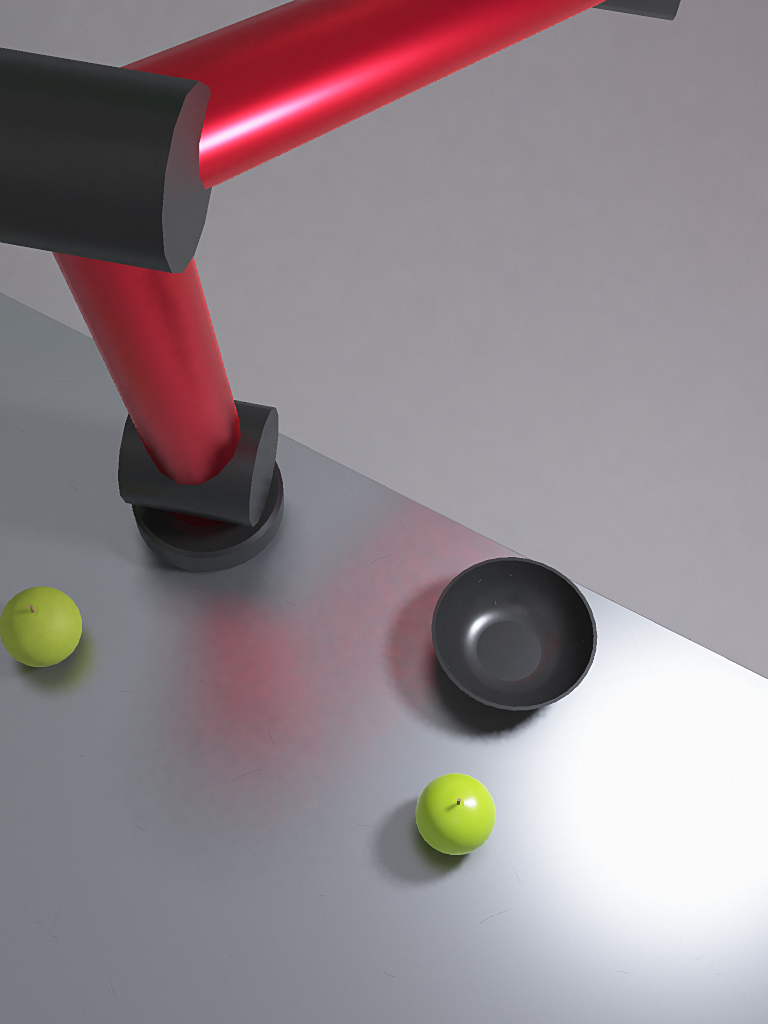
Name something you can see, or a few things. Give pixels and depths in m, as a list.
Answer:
- bowl [514, 633]: 1.168 m

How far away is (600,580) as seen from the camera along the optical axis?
200.7cm

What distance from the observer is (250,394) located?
2146 mm

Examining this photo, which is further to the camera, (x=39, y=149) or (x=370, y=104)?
(x=370, y=104)

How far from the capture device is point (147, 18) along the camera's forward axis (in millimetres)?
2538

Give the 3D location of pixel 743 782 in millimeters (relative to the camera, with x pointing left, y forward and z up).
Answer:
(-297, 1114, -223)

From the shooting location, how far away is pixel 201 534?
1171mm

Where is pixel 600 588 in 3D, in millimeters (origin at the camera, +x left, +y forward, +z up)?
(-321, 2001, -113)

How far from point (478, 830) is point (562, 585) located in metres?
0.229

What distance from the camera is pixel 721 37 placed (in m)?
2.553

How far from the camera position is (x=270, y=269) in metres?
2.265

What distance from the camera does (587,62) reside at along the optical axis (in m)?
2.513

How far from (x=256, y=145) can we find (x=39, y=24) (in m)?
1.978

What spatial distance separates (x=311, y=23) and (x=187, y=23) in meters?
1.887

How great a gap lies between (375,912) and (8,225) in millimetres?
611

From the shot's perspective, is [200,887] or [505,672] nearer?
[200,887]

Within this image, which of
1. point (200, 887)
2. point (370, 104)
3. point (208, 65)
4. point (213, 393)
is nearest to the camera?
point (208, 65)

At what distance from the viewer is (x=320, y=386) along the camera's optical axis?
84.92 inches
